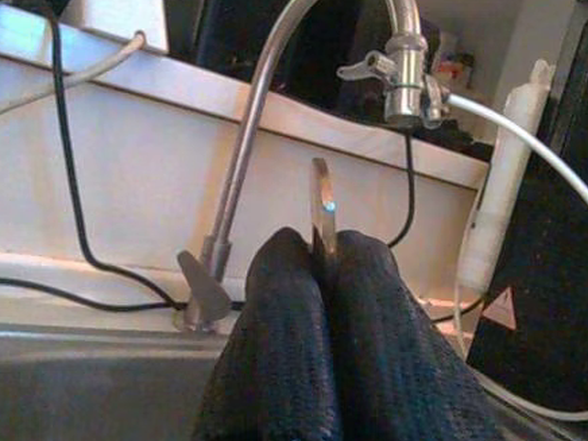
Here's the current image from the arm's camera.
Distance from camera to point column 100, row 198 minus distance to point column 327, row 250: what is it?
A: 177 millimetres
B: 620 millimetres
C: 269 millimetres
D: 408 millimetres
D

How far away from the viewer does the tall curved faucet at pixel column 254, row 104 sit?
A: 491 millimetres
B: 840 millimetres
A

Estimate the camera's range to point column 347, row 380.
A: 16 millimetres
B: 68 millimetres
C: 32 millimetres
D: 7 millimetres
B

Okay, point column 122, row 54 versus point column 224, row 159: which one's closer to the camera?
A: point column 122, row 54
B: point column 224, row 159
A

